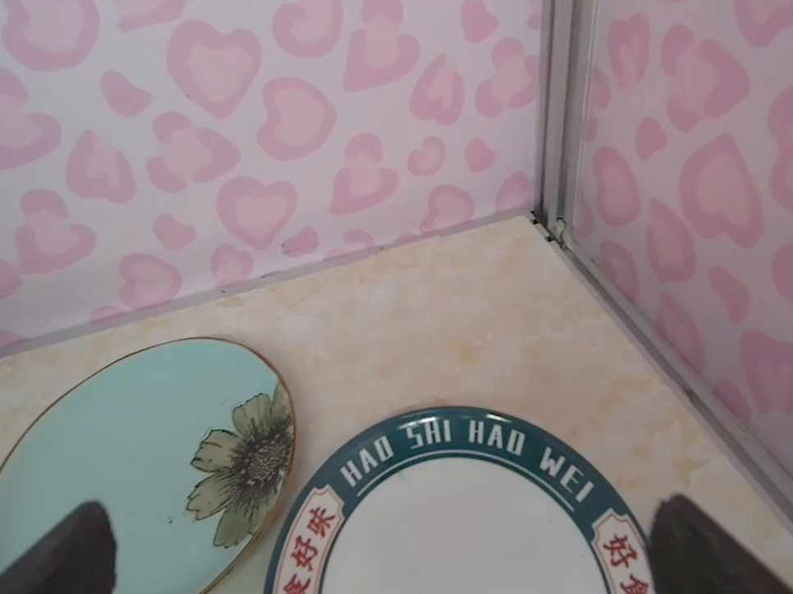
For a person standing where the camera is and facing the same way, which hand, left or right, is nearer to the pale blue-green plate @ [170, 438]?
Answer:
left
With col = int(2 * x / width), which index would the pale blue-green plate @ [170, 438] get, column 1 or column 0?
Answer:
column 0
